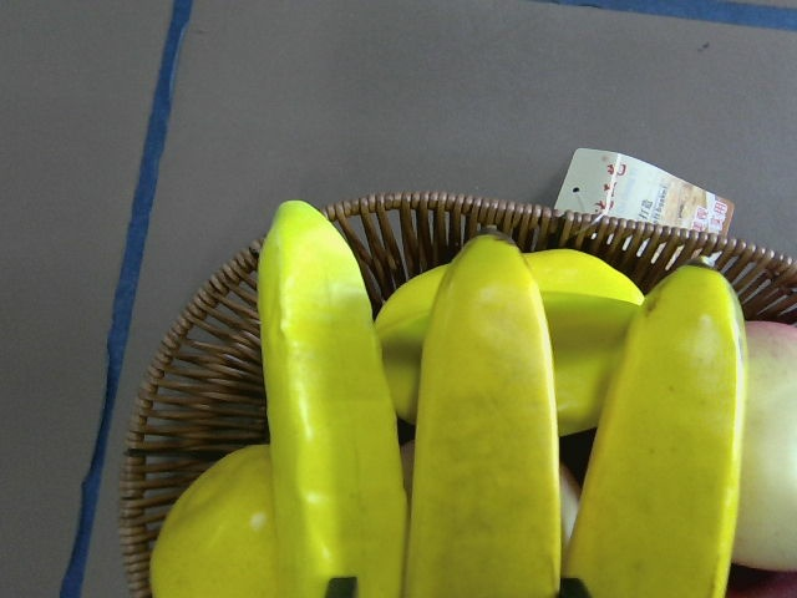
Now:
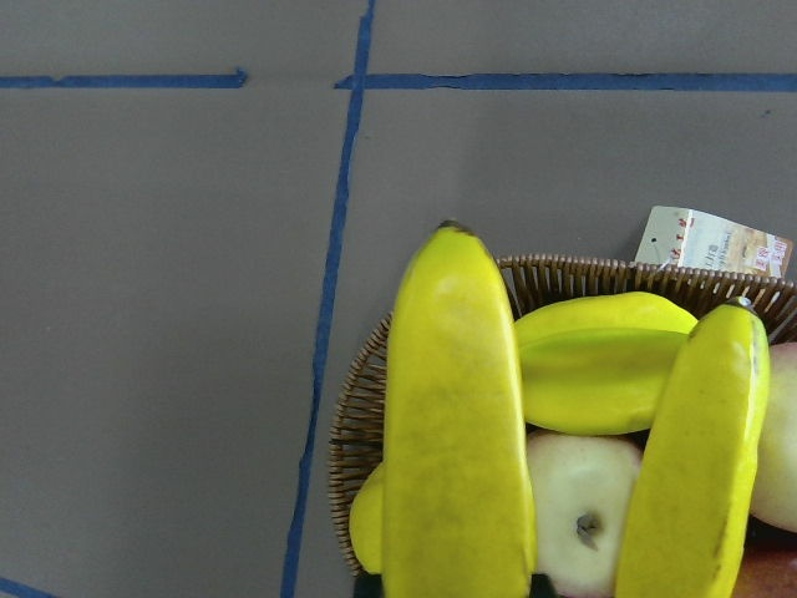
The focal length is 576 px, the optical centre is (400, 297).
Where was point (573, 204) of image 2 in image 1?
[474, 142]
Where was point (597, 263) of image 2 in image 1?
[514, 209]
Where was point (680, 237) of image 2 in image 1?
[608, 187]
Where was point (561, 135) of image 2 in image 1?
[461, 51]
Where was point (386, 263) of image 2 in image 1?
[222, 206]
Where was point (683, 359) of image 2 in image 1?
[638, 337]
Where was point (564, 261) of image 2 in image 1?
[472, 203]
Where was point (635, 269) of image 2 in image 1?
[564, 219]
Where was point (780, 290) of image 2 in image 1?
[738, 255]
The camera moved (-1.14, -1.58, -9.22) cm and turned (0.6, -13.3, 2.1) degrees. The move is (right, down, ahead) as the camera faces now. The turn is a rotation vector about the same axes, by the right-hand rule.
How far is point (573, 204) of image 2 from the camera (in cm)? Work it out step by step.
Match in image 1: (474, 142)
Lens distortion: small
With the camera's turn undone = (474, 142) rotated by (-0.6, 13.3, -2.1) degrees = (610, 134)
Shift in y = 134 - 204 = -70 px
Pixels from centre = 134 - 297 = -163 px
Depth = (focal length × move down - pixels from centre × move ahead) / shift = (576 × (-1.58) - (-163) × (-9.22)) / (-70) = (-910.08 - 1502.86) / (-70) = -2412.94 / (-70) = 34.5 cm
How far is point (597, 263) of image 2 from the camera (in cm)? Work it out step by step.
Match in image 1: (514, 209)
Lens distortion: small
With the camera's turn undone = (514, 209) rotated by (-0.6, 13.3, -2.1) degrees = (658, 202)
Shift in x = 658 - 597 = 61 px
Pixels from centre = 658 - 400 = 258 px
Depth = (focal length × move right - pixels from centre × move ahead) / shift = (576 × (-1.14) - 258 × (-9.22)) / 61 = (-656.64 - (-2378.76)) / 61 = 1722.12 / 61 = 28.2 cm
